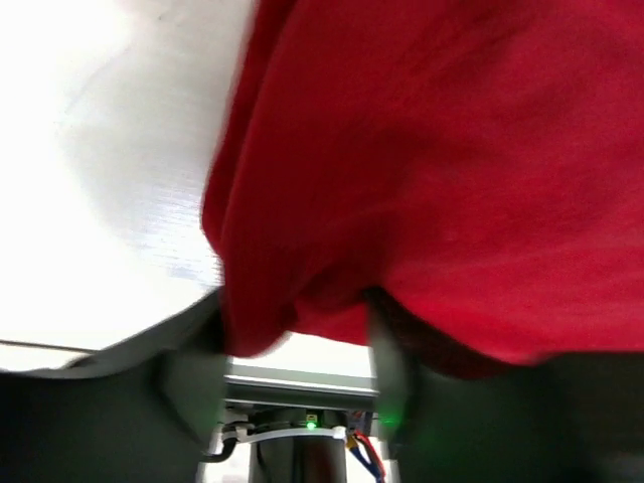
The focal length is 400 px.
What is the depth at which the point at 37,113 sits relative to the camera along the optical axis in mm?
86

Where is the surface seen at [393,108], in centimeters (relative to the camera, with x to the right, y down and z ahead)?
(1.7, -3.0, 8.6)

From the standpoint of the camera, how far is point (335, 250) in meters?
0.124

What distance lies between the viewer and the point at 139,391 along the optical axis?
64 mm

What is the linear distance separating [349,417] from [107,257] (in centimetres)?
19.6

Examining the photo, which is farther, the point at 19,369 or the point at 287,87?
the point at 19,369

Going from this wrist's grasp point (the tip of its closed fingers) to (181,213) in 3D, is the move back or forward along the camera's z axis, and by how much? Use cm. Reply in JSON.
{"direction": "back", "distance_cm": 3.6}

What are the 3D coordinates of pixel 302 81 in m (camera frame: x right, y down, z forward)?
(-0.002, -0.033, 0.079)

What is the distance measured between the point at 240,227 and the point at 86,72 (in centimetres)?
5.0

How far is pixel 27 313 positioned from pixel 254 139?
0.137 metres

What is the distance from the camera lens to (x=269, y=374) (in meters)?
0.224

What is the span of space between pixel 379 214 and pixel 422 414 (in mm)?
63

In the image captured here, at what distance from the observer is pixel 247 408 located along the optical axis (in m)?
0.246

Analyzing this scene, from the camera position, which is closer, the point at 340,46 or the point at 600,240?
the point at 340,46

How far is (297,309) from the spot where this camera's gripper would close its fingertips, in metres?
0.007

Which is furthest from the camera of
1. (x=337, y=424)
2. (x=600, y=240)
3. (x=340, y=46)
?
(x=337, y=424)

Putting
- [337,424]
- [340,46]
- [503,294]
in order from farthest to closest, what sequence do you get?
[337,424] > [503,294] > [340,46]

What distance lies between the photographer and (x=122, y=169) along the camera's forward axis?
10.0 centimetres

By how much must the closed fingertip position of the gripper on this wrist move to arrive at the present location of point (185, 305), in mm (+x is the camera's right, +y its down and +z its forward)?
(-46, 7, 7)

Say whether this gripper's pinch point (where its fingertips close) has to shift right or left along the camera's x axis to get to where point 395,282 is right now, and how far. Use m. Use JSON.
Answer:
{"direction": "right", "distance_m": 0.034}

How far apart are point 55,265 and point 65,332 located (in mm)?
58

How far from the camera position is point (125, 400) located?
5.9cm

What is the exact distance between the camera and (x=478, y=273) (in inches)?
5.34

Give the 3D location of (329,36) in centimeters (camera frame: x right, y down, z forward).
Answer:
(0.3, -3.8, 7.2)

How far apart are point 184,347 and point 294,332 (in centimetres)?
8.1

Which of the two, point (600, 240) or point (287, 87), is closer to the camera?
point (287, 87)

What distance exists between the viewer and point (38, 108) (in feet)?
0.280
